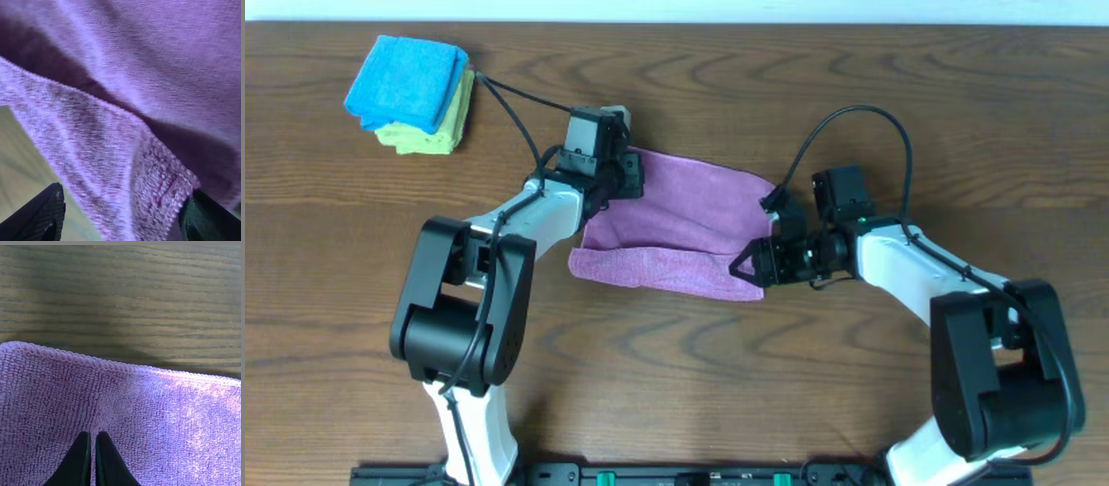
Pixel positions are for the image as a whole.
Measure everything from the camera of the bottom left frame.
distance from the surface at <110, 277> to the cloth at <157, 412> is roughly 87 mm
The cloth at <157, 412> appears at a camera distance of 129 mm.
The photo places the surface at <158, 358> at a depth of 143 mm.
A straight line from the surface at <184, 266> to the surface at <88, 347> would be 99 mm long.
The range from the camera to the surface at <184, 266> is 165 mm.
